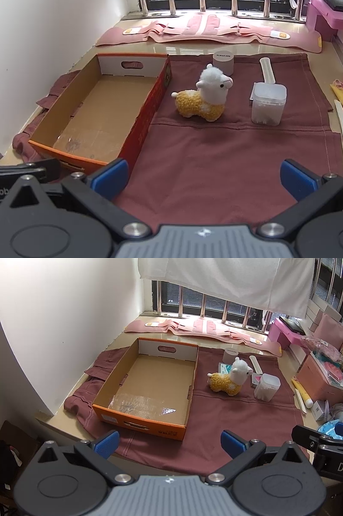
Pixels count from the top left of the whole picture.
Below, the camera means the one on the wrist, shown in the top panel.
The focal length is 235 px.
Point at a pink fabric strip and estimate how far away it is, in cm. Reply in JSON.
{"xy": [205, 30], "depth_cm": 81.7}
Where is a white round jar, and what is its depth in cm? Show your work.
Pixel: (222, 61)
Edge pixels: (212, 63), (234, 63)
Span in pixels = 234 - 212 = 22 px
True span: about 5.5 cm
Depth = focal length * true span / span in pixels = 235 * 5.5 / 22 = 58.8 cm
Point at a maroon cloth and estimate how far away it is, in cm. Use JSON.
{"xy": [229, 154], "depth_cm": 43.3}
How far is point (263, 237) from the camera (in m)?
0.054
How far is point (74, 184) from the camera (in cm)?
7.7
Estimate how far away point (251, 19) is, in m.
0.885
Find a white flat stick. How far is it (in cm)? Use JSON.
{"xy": [266, 69], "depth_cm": 61.1}
